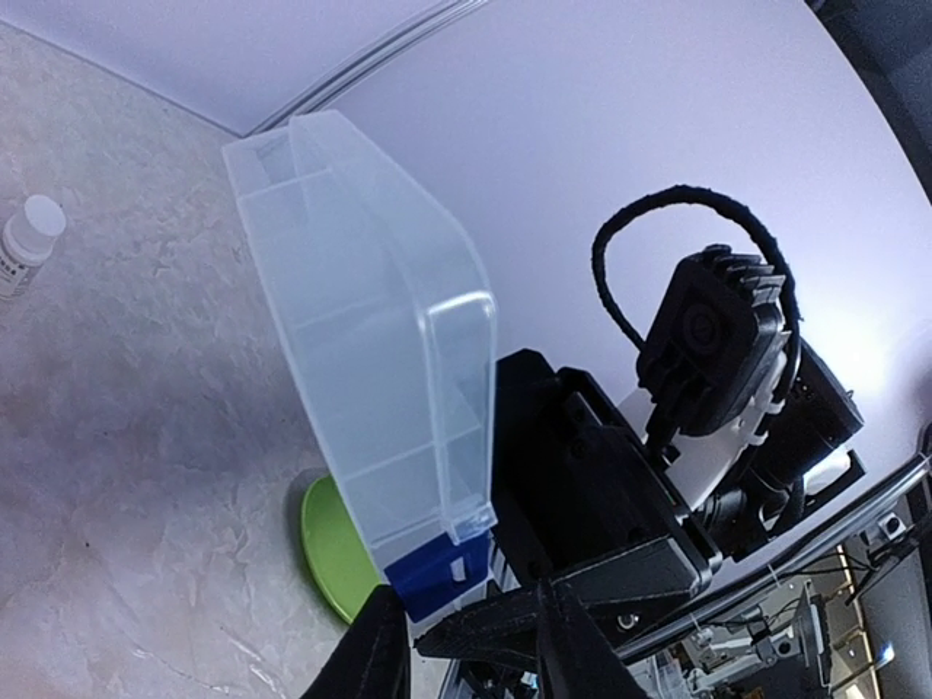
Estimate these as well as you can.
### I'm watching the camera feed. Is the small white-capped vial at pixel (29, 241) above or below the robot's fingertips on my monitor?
above

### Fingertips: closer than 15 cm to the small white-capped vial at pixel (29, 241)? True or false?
false

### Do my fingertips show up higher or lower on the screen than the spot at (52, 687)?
higher

